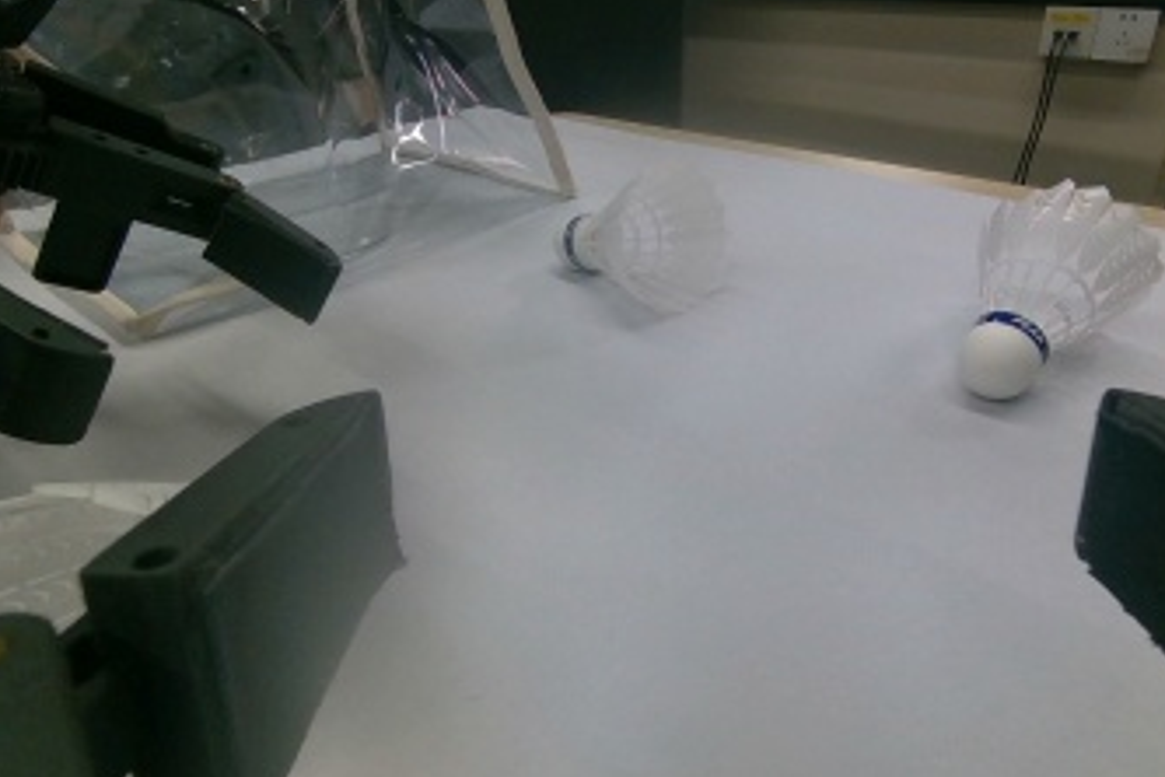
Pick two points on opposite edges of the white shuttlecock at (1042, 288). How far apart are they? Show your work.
True size ≈ 5.4 cm
Opposite edges: (990, 222), (1081, 338)
Apparent size = √((1081 − 990)² + (338 − 222)²) = 147 px
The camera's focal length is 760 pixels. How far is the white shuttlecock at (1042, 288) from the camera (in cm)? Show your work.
Distance = focal length × true size ÷ apparent size = 760 × 5.4 ÷ 147 = 27.9 cm
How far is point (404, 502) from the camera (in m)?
0.22
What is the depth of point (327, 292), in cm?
23.3
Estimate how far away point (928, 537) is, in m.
0.20
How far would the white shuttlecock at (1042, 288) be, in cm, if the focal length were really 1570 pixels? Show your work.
Distance = focal length × true size ÷ apparent size = 1570 × 5.4 ÷ 147 = 57.7 cm
